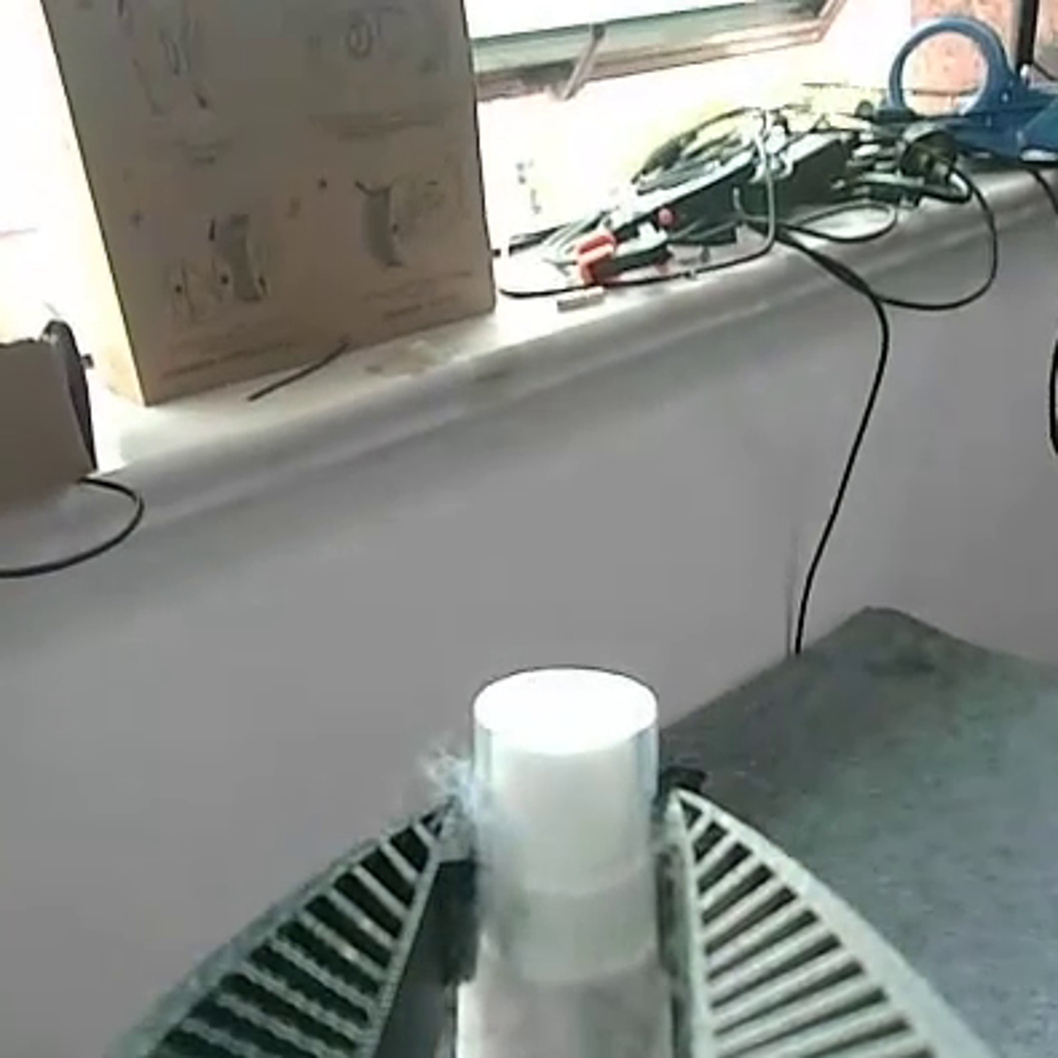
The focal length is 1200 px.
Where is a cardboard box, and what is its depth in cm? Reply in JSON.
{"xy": [277, 148], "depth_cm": 51.9}
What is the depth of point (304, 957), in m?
0.106
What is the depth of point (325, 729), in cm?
57.0
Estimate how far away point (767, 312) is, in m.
0.676
